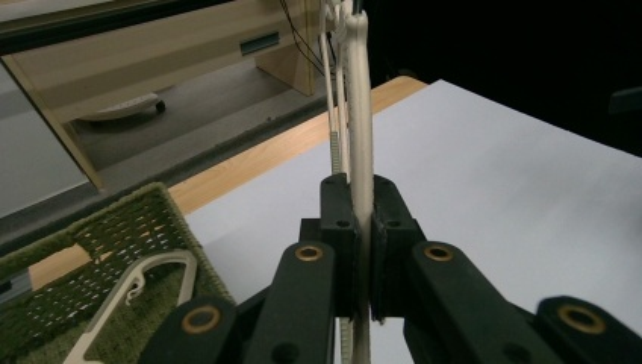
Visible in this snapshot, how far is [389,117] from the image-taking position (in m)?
0.631

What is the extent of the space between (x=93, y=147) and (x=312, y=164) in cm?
156.0

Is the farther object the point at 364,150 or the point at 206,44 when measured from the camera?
the point at 206,44

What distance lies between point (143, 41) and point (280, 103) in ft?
2.504

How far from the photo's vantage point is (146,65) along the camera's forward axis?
4.271 feet

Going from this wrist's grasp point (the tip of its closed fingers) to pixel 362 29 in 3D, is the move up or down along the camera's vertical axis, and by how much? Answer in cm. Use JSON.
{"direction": "up", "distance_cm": 4.7}

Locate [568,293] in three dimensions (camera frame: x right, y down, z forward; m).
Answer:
(0.276, 0.124, 0.364)

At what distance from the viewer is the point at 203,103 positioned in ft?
6.183

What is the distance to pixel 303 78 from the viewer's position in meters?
1.874

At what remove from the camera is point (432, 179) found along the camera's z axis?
1.651ft

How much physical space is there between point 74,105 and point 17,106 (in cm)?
16.3

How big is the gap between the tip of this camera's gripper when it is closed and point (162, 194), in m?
0.287

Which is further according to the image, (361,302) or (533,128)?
(533,128)

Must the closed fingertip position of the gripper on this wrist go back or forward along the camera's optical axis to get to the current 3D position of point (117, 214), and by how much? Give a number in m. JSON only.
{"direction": "forward", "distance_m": 0.213}

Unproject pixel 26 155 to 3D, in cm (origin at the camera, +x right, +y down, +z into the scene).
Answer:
(-104.5, -9.4, 115.5)

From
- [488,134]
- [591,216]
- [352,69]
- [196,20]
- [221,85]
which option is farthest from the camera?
[221,85]

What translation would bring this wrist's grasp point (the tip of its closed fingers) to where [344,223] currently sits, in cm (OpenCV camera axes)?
(-0.4, 0.3, -3.1)

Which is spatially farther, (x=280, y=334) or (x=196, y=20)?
(x=196, y=20)

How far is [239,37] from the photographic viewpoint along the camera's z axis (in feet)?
4.848

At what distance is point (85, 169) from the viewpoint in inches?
51.89

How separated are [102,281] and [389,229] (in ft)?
1.274

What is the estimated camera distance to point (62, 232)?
0.301 meters

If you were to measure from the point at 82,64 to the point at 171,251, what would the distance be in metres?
1.149

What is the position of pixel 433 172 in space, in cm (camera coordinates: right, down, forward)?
(17.6, -1.5, 51.6)

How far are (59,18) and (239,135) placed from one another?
2.779 feet

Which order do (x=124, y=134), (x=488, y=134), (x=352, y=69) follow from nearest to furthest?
(x=352, y=69)
(x=488, y=134)
(x=124, y=134)

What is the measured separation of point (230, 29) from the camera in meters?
1.435
